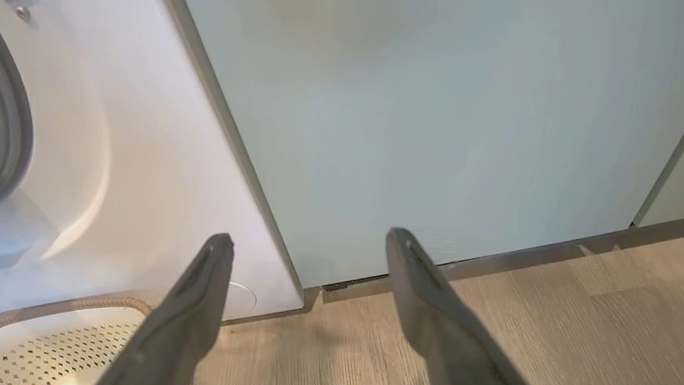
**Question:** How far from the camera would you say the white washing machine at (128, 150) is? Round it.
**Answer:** Maybe 30 centimeters.

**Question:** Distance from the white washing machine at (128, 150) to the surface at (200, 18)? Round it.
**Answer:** It's about 13 centimeters.

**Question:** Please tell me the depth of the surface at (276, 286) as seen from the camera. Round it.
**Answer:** The depth is 47 centimeters.

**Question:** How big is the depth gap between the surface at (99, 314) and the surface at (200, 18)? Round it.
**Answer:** The gap is 21 centimeters.

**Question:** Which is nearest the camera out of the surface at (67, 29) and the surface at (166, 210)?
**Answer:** The closer one is the surface at (67, 29).

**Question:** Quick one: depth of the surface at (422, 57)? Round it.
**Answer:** It's roughly 28 centimeters from the lens.

